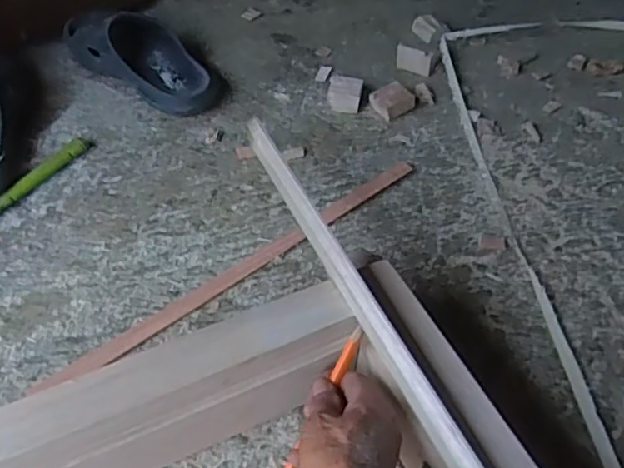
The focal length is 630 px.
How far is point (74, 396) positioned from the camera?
1.511ft

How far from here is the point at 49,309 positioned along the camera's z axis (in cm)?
64.8

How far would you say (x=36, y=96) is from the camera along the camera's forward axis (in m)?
0.877

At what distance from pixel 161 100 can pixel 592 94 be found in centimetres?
60.6

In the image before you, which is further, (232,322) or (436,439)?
(232,322)

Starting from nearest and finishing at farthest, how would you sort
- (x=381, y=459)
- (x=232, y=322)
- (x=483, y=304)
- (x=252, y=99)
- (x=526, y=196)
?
(x=381, y=459)
(x=232, y=322)
(x=483, y=304)
(x=526, y=196)
(x=252, y=99)

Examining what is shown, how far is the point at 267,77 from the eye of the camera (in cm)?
92.4

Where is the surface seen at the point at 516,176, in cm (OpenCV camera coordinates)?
(25.5, -7.2, 78.9)

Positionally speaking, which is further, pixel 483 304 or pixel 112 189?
pixel 112 189

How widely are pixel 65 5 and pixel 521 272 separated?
0.748 meters

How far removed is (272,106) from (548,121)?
14.85 inches

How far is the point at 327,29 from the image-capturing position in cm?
100.8

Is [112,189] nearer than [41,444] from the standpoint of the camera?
No

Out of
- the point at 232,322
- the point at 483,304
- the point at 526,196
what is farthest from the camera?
the point at 526,196

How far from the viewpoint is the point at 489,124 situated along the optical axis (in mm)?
846

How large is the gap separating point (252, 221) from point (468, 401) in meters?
0.358

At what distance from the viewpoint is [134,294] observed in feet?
2.167

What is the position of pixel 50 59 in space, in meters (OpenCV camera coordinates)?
(-0.391, -0.261, 0.936)

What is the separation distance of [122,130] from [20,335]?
0.326 meters

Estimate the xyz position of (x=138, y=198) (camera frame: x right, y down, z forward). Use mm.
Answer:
(-210, -43, 760)

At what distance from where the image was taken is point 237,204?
75.2cm

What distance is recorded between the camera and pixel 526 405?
59.5 cm

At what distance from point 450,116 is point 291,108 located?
218mm
